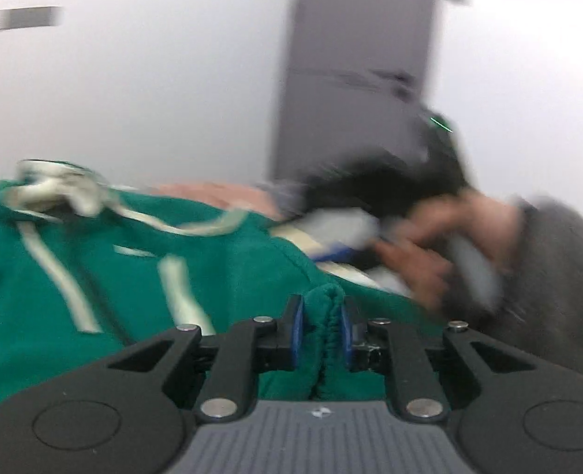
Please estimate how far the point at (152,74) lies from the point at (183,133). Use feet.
1.1 feet.
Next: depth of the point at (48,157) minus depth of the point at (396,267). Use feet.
3.1 feet.
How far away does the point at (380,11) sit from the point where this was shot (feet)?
4.4 feet.
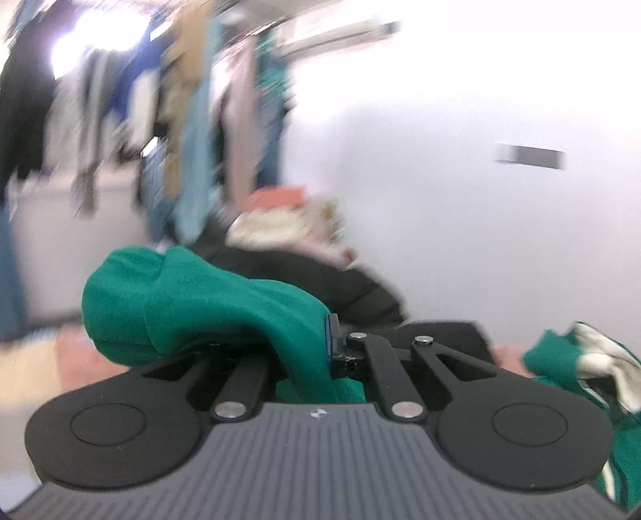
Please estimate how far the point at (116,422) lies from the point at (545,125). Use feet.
4.9 feet.
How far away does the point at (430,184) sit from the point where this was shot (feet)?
4.4 feet.
